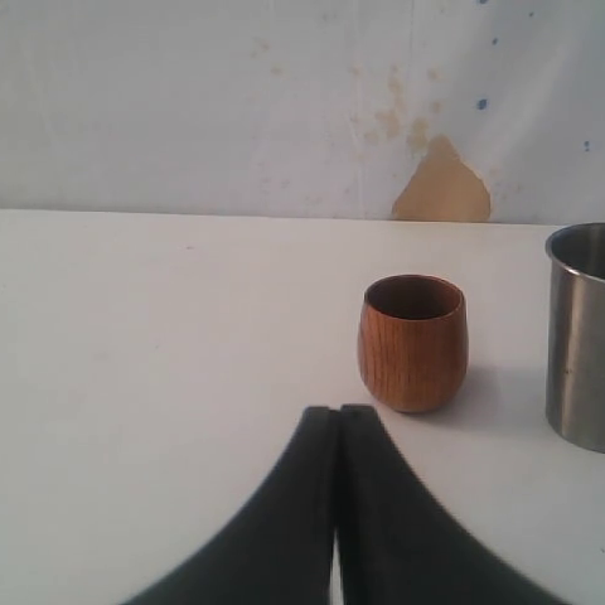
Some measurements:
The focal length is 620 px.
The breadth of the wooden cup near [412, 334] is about 2.8 inches.
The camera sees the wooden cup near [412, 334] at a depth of 15.5 inches.
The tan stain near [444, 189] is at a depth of 26.9 inches.
